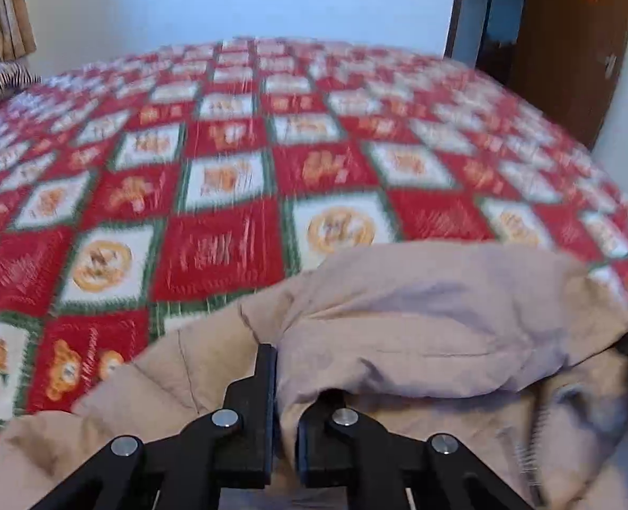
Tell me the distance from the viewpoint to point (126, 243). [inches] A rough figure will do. 9 inches
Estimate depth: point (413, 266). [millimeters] 141 millimeters
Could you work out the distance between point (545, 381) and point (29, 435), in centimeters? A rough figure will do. 28 centimeters
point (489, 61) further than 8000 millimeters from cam nope
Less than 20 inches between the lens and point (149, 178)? yep
